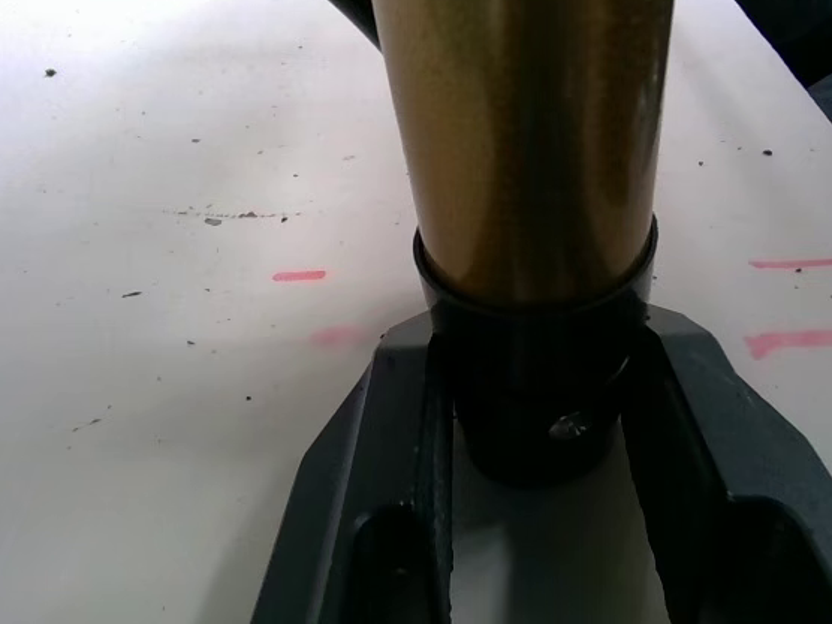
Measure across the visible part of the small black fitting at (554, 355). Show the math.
Physical span ~ 2.7 cm
Opposite edges: (430, 362), (634, 351)
Apparent span = sqrt((634 - 430)**2 + (362 - 351)**2) = 204 px
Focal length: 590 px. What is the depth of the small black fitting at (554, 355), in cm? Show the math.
Distance = focal length * physical span / apparent span = 590 * 2.7 / 204 = 7.8 cm
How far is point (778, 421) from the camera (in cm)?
6.4
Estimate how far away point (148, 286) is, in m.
0.126
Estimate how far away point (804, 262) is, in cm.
12.4
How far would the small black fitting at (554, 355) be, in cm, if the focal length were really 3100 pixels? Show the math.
Distance = focal length * physical span / apparent span = 3100 * 2.7 / 204 = 41.0 cm
